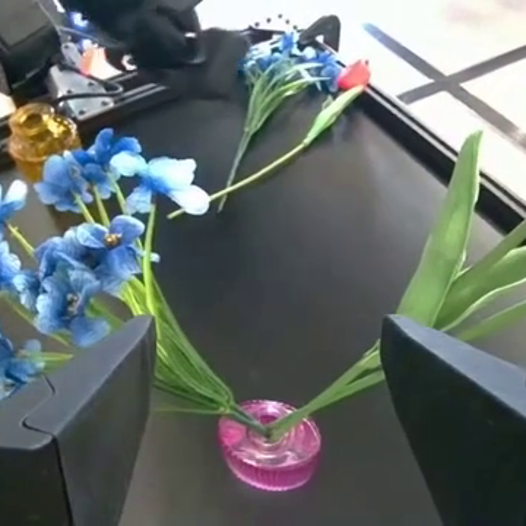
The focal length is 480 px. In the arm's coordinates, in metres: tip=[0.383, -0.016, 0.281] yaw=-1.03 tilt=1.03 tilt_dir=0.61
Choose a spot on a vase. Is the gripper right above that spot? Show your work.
Vase: at (268, 447)
Spot straight below the gripper: below the picture
Gap right in the picture ≈ -0.015 m
Gap up in the picture ≈ 0.042 m
Picture right, in the arm's axes = (cos(yaw), sin(yaw)) = (cos(-1.03), sin(-1.03)) = (0.515, -0.857)
Picture up, in the arm's axes = (-sin(yaw), cos(yaw)) = (0.857, 0.515)
Move = gap right × picture right + gap up × picture up = -0.015 × (0.515, -0.857) + 0.042 × (0.857, 0.515) = (0.028, 0.034) m
New position = tip + move = (0.383, -0.016) + (0.028, 0.034) = (0.411, 0.018) m
Length of the move = √(0.028² + 0.034²) = 0.044 m
Lined up (within 0.02 m)? 0.044 ≥ 0.02, so no
